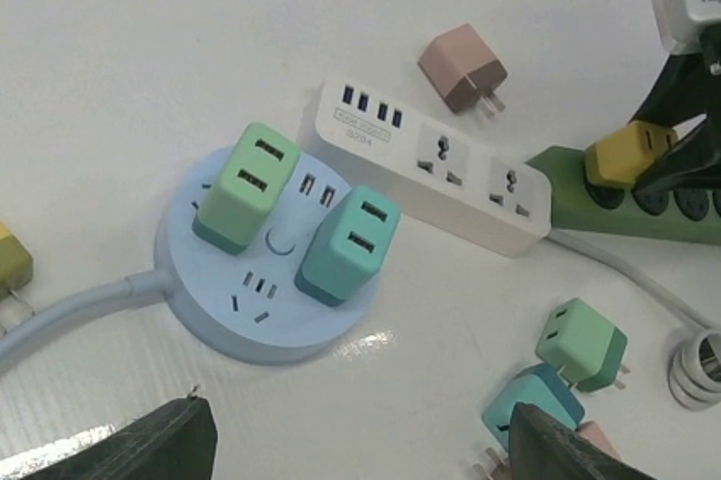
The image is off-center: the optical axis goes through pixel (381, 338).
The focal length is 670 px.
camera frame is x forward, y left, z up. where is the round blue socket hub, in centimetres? (30.2, 6.4, 1.6)
